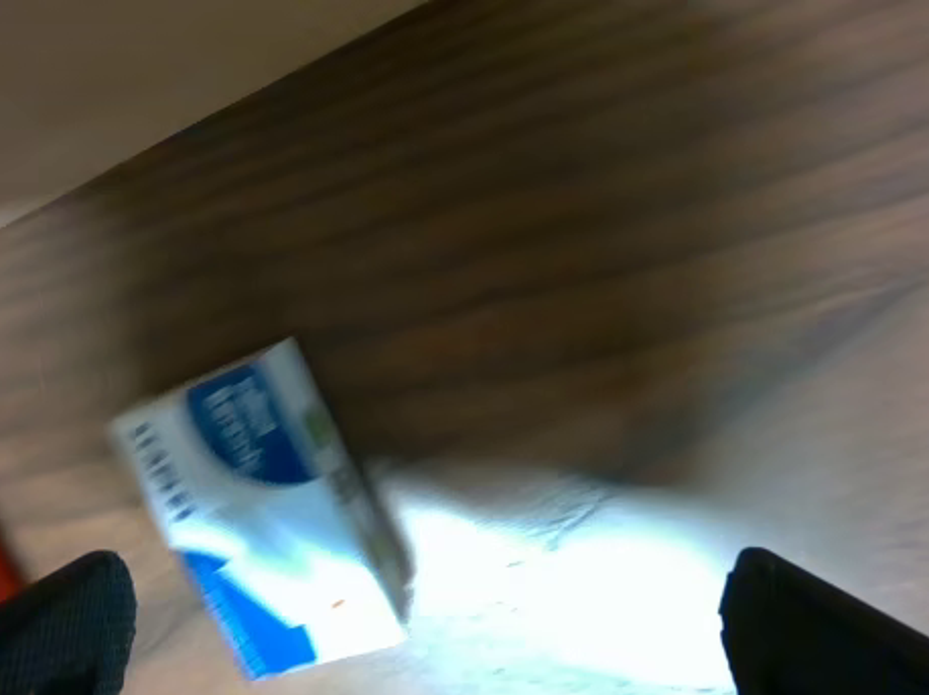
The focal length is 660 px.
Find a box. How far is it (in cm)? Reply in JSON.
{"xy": [268, 515], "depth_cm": 10.4}
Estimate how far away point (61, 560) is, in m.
0.13
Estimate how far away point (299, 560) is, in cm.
10.5
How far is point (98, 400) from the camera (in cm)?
12.0
